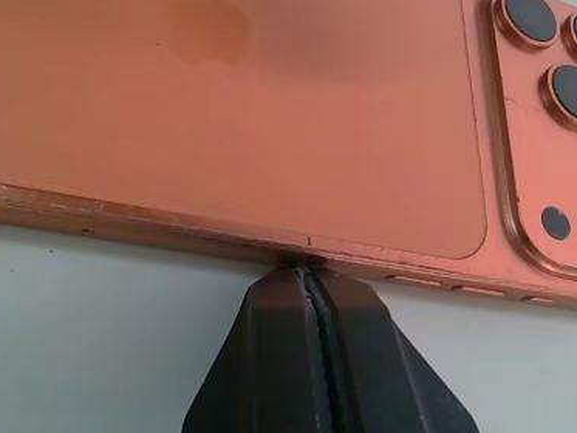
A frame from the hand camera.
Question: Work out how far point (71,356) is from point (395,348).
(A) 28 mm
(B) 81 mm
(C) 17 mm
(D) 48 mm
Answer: (D)

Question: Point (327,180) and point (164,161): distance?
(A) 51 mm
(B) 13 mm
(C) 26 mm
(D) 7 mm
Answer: (C)

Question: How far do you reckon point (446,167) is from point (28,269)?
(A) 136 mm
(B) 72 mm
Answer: (B)

